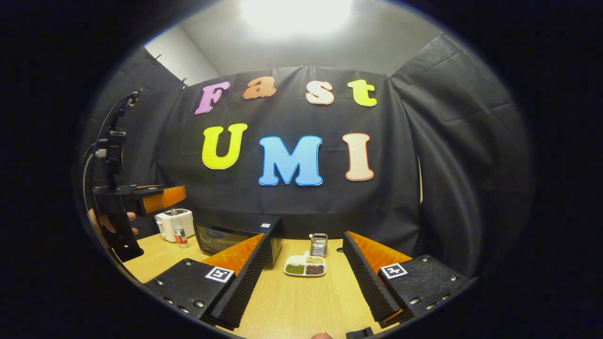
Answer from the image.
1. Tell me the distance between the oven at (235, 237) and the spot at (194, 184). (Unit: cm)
58.0 centimetres
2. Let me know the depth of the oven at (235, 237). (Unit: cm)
43.8 centimetres
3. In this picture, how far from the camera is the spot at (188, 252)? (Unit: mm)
433 millimetres
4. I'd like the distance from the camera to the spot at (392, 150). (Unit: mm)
723 millimetres
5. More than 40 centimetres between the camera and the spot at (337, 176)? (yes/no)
Yes
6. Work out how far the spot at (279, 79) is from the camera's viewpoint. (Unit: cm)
82.7 centimetres
